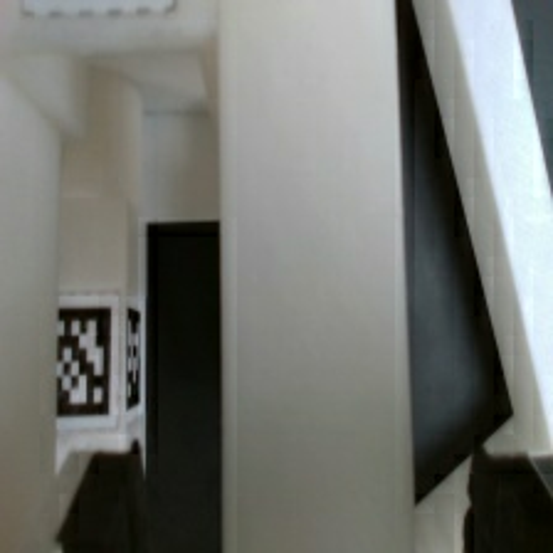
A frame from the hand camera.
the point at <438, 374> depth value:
0.191m.
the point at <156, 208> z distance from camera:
0.164m.
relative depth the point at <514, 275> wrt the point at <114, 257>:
0.022m.
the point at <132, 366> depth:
0.146m.
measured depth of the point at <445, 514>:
0.189m.
